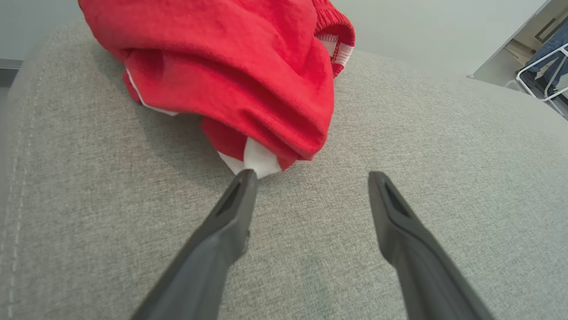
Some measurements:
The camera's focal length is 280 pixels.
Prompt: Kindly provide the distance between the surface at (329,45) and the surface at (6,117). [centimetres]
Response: 23 cm

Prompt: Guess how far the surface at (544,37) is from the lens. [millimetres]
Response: 2486 mm

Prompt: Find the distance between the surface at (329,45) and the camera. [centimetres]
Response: 23 cm

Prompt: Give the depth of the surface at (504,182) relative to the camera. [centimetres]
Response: 26 cm

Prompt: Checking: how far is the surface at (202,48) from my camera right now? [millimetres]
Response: 117 mm

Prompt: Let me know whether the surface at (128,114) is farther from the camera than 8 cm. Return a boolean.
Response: True

